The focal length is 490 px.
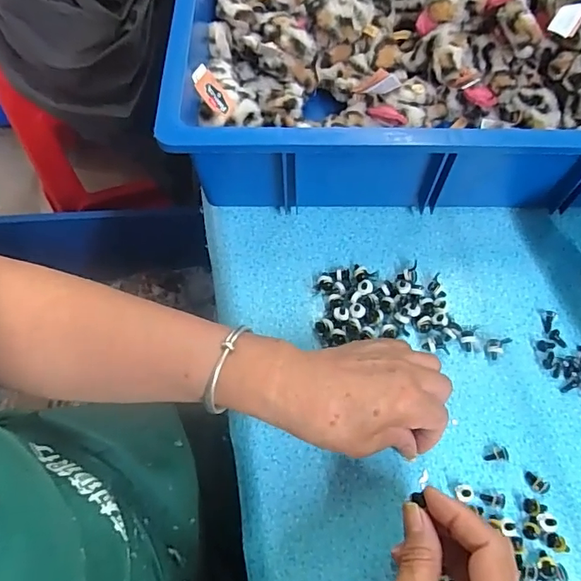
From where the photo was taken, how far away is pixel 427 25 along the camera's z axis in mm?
485

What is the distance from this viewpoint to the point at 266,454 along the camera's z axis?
14.80 inches

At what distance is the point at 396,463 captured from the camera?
1.207 feet

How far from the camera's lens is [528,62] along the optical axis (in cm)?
46.0

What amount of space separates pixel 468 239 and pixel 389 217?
3.06 inches

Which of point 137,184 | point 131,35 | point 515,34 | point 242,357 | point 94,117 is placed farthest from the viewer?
point 137,184

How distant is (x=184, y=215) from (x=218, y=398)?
28.19 inches

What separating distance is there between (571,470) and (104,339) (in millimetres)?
350

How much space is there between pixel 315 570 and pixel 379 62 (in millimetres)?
470

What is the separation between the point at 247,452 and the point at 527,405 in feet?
0.74

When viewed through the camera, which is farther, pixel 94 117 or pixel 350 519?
pixel 94 117

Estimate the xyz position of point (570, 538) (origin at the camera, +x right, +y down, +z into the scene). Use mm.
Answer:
(202, 178, 342)

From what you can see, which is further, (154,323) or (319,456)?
(319,456)

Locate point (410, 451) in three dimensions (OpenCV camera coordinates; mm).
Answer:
(89, 119, 359)

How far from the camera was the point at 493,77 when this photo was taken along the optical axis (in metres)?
0.47

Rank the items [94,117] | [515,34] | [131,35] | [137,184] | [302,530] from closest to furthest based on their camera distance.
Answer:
1. [302,530]
2. [515,34]
3. [131,35]
4. [94,117]
5. [137,184]

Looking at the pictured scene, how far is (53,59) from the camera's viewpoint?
30.67 inches

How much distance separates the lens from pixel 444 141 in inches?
14.02

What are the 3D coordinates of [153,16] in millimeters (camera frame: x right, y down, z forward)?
(-216, -437, 781)

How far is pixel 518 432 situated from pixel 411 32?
0.42m

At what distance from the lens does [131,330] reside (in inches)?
12.75

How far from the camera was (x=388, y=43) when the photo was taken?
19.61 inches

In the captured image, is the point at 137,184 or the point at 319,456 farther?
the point at 137,184
